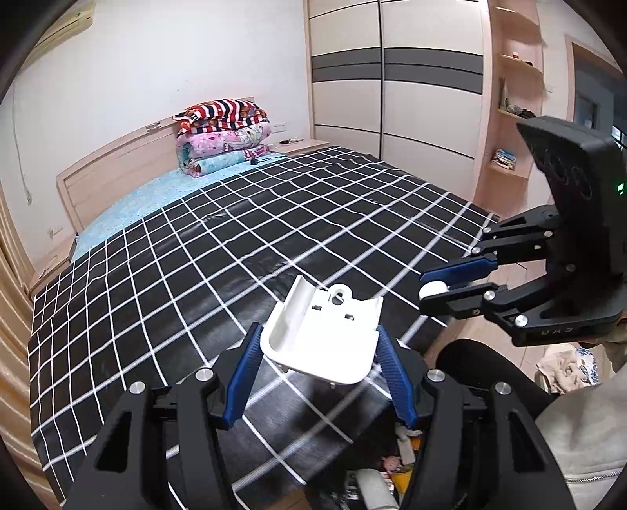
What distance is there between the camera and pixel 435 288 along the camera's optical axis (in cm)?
15.3

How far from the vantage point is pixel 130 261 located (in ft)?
0.980

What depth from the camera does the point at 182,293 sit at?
0.251 meters

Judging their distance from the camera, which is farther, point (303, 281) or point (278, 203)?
point (278, 203)

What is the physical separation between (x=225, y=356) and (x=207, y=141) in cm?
160.0

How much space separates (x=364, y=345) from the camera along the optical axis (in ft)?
0.389

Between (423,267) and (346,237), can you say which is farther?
(346,237)

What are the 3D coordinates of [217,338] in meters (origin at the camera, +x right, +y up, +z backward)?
(-0.098, -0.067, -0.209)

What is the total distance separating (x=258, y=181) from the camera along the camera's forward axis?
1.563 ft

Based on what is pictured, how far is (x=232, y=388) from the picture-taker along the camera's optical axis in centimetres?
7.2

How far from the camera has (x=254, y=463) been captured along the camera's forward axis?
0.420 ft

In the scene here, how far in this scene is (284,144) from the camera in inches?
79.29

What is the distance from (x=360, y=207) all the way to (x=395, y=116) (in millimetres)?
1693

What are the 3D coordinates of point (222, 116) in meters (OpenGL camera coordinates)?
(-0.647, 1.007, -1.272)

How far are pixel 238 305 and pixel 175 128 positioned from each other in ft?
6.208

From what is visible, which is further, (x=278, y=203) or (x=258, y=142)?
(x=258, y=142)

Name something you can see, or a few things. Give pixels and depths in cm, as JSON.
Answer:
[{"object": "white plastic bracket", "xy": [321, 334], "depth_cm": 13.1}, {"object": "wardrobe", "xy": [392, 79], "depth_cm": 137.0}]

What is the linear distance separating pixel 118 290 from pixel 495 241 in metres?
0.432
